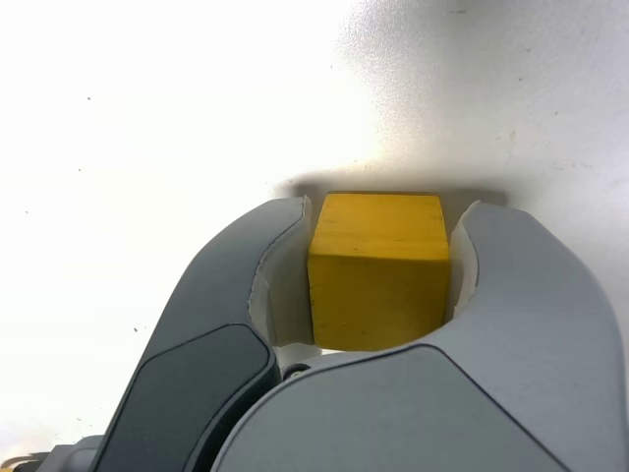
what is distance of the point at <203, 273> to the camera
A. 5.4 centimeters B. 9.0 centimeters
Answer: B.
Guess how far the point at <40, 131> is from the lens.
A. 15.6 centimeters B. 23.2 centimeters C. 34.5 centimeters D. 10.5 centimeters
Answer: A.
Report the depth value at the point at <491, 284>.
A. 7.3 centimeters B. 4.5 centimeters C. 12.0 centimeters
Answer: A.
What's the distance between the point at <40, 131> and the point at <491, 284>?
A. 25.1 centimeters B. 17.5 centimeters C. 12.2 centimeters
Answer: B.
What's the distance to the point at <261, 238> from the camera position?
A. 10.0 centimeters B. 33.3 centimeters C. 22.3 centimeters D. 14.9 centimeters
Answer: A.
